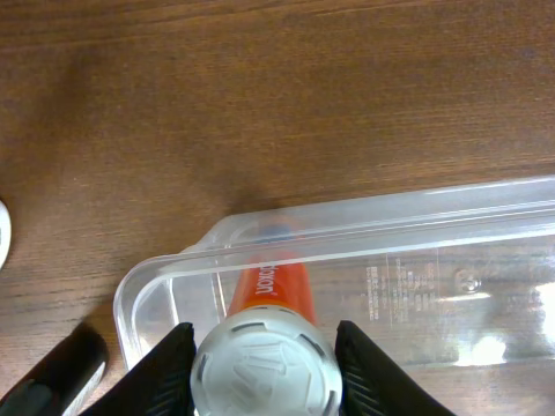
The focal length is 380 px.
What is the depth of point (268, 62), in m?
0.202
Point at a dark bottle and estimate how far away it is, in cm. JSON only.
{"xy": [51, 393], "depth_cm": 19.8}
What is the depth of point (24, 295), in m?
0.245
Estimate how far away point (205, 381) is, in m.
0.081
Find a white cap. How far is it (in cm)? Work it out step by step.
Position in the image: (264, 371)
Endpoints: (194, 361), (335, 361)
Apparent size = 335 − 194 = 141 px
Real size ≈ 3.1 cm
Depth = focal length × real size / apparent size = 380 × 3.1 / 141 = 8.4 cm
